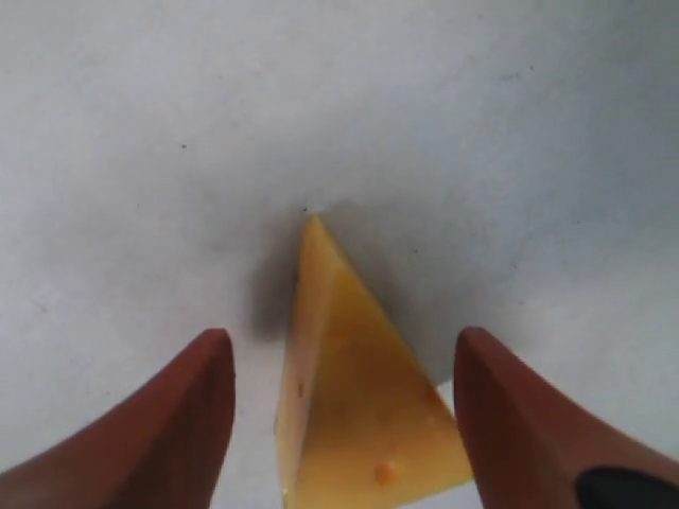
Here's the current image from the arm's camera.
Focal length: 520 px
**Question:** left/right + up/down from the tool axis to the cheese seen at 368,439
(in cm) No need to be exact.
**Answer:** 0 centimetres right; 1 centimetre down

**Question:** Looking at this photo, what's the depth of the cheese seen at 368,439?
A: 18 centimetres
B: 7 centimetres
C: 11 centimetres
D: 28 centimetres
**Answer:** C

